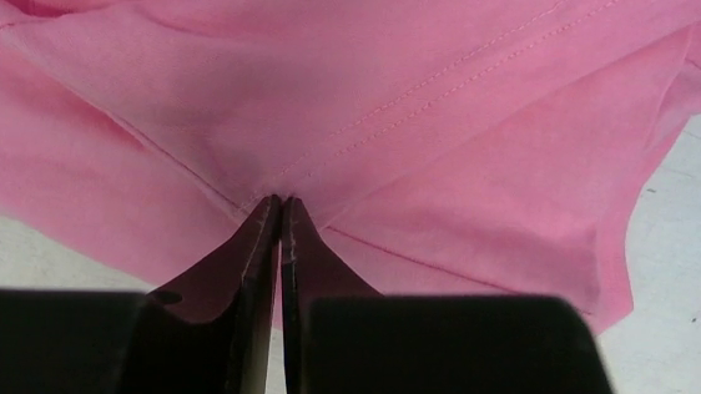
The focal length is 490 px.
the pink cloth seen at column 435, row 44 distance from fingertips (cm): 7
